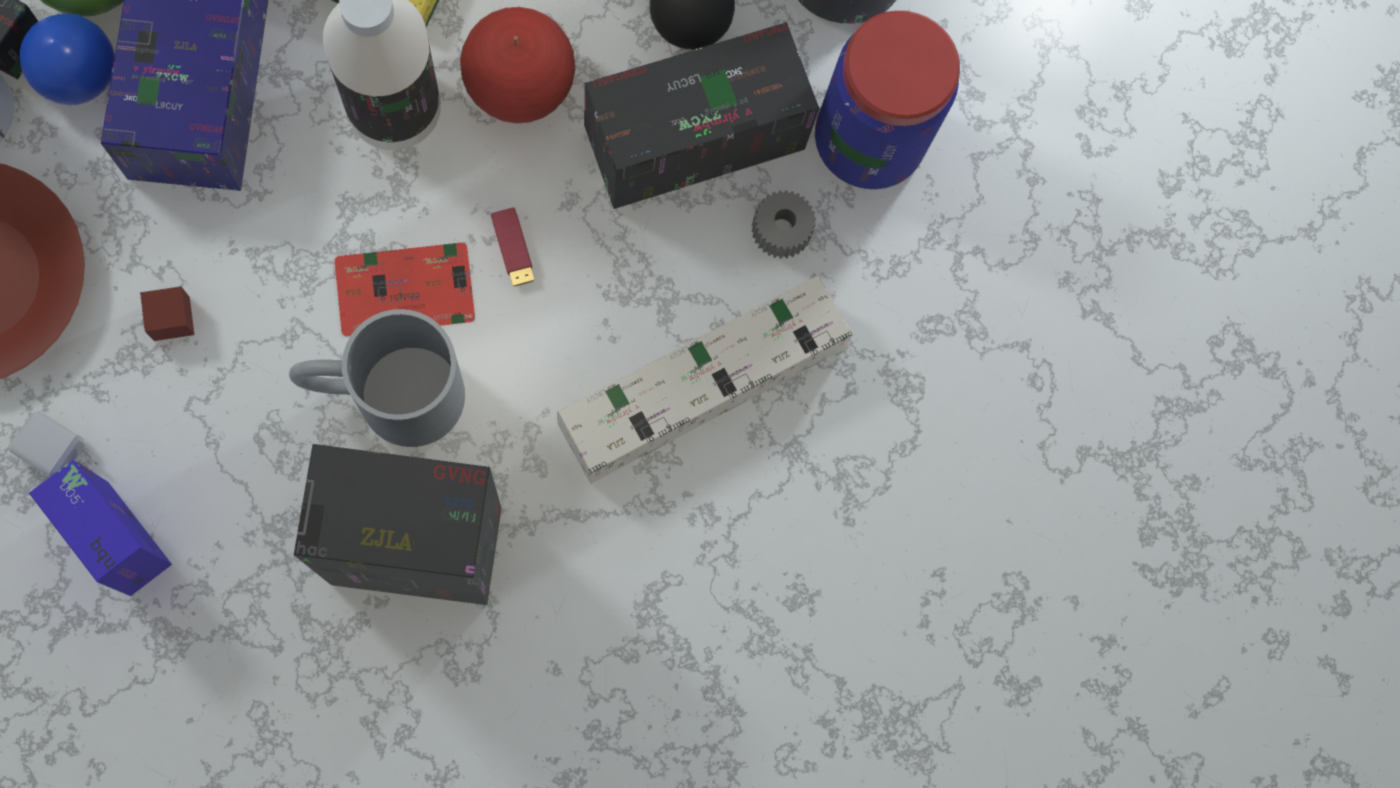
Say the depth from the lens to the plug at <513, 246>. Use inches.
46.0
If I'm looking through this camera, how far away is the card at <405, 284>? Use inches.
45.9
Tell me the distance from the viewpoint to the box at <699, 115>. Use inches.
44.2
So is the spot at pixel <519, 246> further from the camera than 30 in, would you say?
yes
